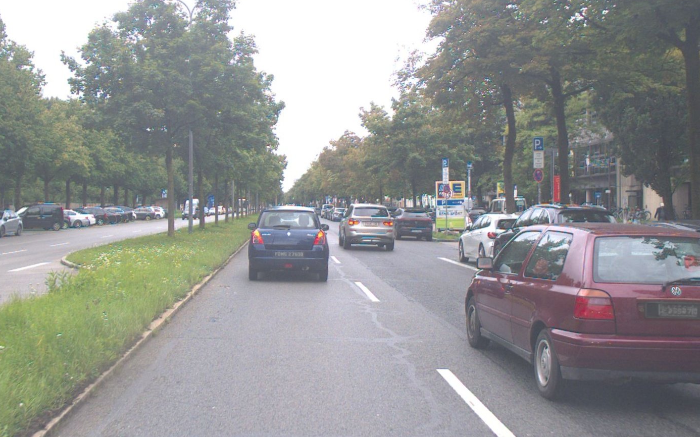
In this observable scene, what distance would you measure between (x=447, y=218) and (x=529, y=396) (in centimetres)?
3822

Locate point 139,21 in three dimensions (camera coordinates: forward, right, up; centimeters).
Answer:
(2919, -765, 682)

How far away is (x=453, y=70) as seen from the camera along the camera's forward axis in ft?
85.3

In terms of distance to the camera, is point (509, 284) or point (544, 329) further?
point (509, 284)

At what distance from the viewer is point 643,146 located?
177 feet

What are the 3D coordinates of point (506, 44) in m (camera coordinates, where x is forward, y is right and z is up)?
(22.78, 4.33, 4.61)

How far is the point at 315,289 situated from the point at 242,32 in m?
15.6

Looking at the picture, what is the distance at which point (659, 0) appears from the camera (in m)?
15.4

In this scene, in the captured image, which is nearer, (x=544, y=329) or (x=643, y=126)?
(x=544, y=329)

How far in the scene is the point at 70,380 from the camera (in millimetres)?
6064

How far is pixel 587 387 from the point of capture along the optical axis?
602 centimetres

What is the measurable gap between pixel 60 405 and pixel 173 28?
23562 mm

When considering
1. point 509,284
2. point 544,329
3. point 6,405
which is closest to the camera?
point 6,405

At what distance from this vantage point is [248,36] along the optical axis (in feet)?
93.2

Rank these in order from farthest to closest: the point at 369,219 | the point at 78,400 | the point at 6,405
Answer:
1. the point at 369,219
2. the point at 78,400
3. the point at 6,405

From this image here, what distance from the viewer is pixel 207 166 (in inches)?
1680

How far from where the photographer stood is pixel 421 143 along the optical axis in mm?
49314

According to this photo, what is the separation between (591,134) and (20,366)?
248 ft

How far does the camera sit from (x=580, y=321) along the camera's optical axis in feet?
20.2

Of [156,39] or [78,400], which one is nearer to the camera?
[78,400]

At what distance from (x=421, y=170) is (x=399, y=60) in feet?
65.5

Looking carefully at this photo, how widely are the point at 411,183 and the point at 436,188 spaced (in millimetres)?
7840

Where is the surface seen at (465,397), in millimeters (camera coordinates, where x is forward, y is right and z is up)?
(6619, 923, -1367)
